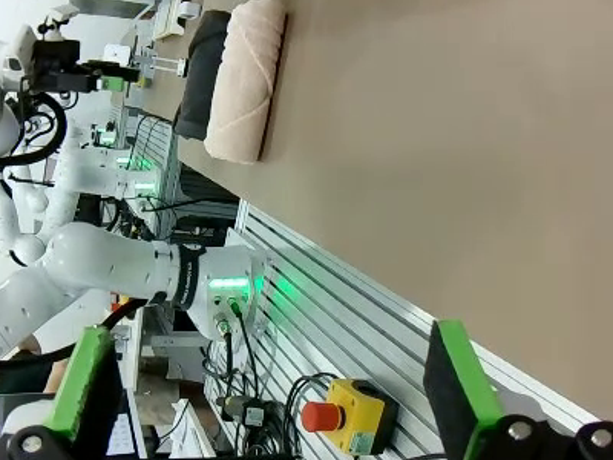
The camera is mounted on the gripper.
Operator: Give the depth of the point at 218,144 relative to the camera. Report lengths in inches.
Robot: 27.7 inches
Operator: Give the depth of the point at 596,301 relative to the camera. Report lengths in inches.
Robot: 10.9 inches
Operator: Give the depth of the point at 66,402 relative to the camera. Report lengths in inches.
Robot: 4.2 inches
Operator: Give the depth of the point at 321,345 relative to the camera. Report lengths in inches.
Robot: 32.3 inches
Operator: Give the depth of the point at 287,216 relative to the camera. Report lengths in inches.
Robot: 24.9 inches
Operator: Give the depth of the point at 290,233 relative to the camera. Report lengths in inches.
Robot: 37.6 inches
